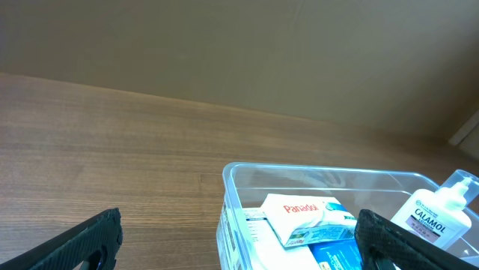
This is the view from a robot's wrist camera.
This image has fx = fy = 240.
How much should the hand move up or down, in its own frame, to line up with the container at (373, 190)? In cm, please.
down 15.4 cm

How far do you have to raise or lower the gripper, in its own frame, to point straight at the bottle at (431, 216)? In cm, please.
down 14.2 cm

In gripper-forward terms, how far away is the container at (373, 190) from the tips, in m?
around 0.210 m

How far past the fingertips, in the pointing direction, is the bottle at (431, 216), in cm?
around 14.7 cm

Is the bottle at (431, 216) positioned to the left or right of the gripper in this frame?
right

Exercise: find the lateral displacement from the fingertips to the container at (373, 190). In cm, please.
right 19.5 cm

